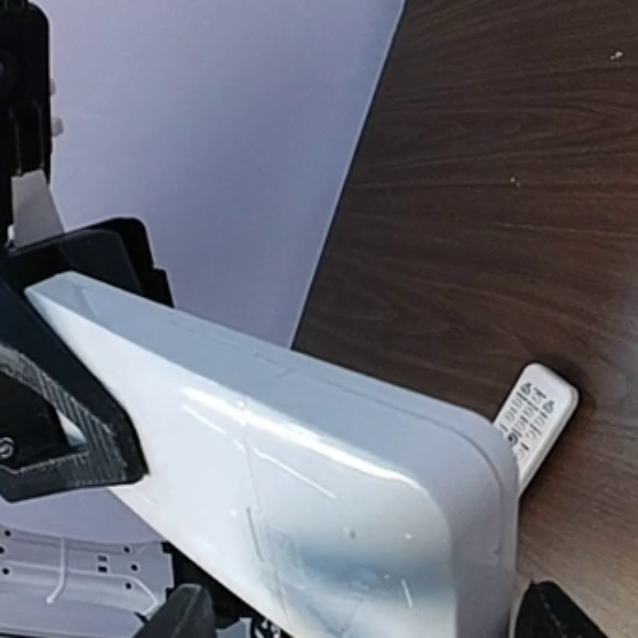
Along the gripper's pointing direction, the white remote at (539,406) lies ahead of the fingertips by 29 cm.
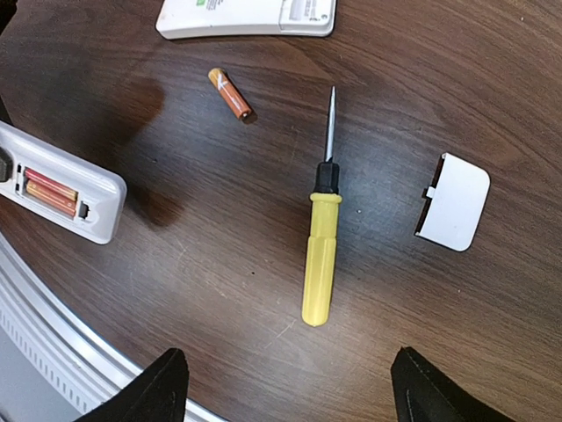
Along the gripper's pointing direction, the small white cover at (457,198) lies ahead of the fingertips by 9 cm.
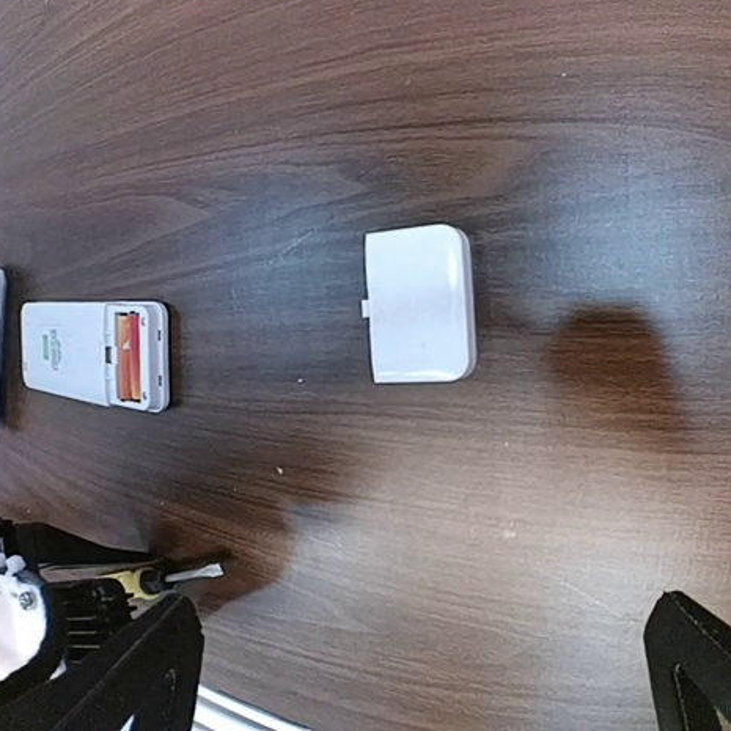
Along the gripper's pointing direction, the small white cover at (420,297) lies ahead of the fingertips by 11 cm.
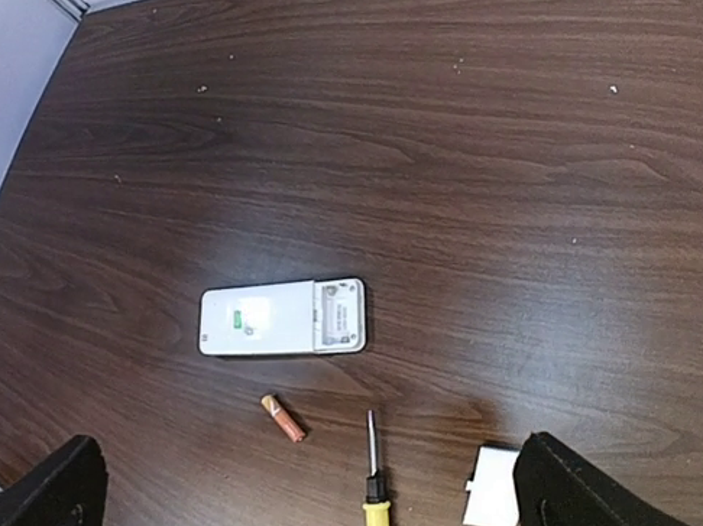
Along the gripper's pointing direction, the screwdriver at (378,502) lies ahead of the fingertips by 12 cm.
